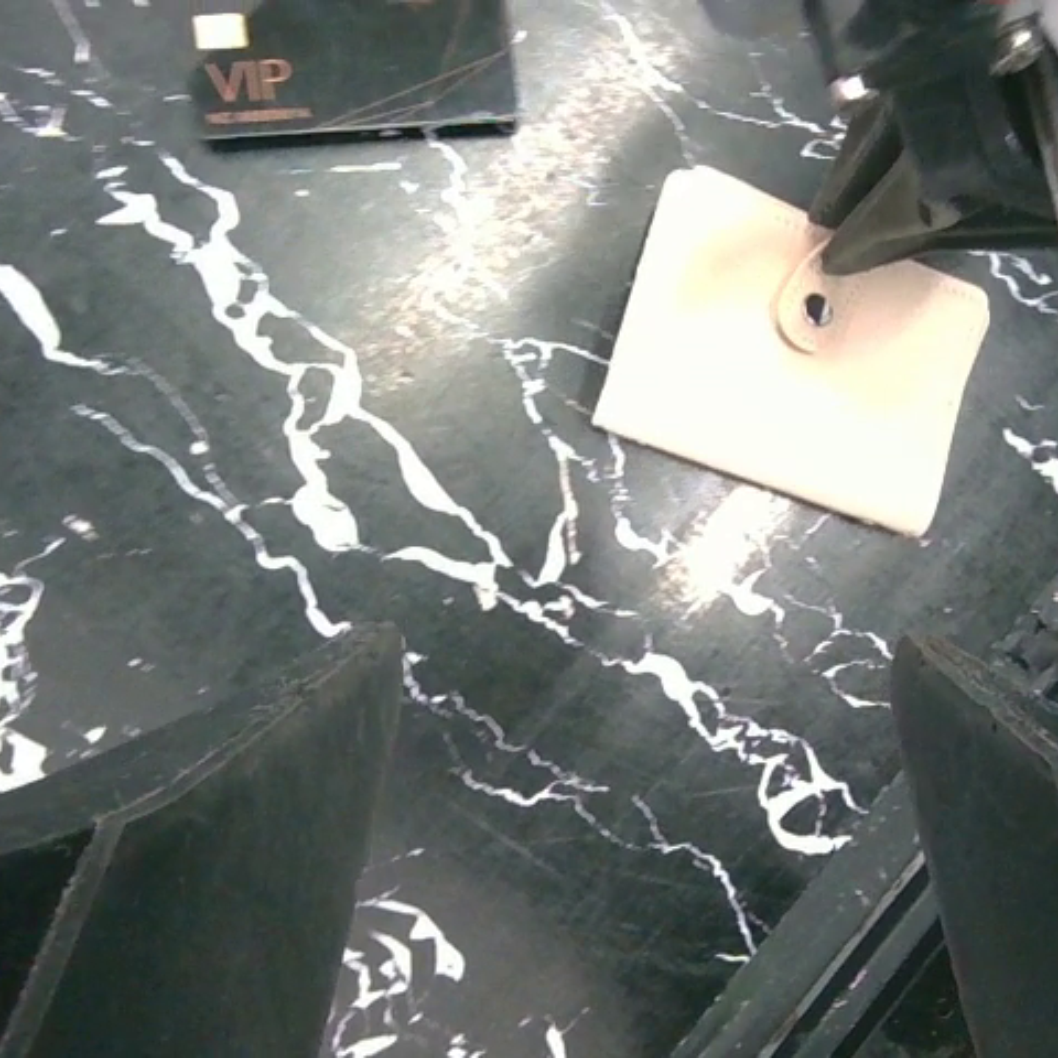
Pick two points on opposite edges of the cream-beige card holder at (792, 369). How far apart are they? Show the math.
Real size ≈ 10.5 cm
Edges: (631, 290), (957, 406)
Apparent size = √((957 - 631)² + (406 - 290)²) = 346 px
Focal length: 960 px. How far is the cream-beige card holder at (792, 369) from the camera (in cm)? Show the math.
Depth = focal length × real size / apparent size = 960 × 10.5 / 346 = 29.1 cm
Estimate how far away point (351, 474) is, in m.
0.267
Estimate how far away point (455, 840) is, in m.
0.279
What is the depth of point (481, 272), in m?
0.270
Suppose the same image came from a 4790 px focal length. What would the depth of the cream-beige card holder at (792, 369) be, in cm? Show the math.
Depth = focal length × real size / apparent size = 4790 × 10.5 / 346 = 145.4 cm
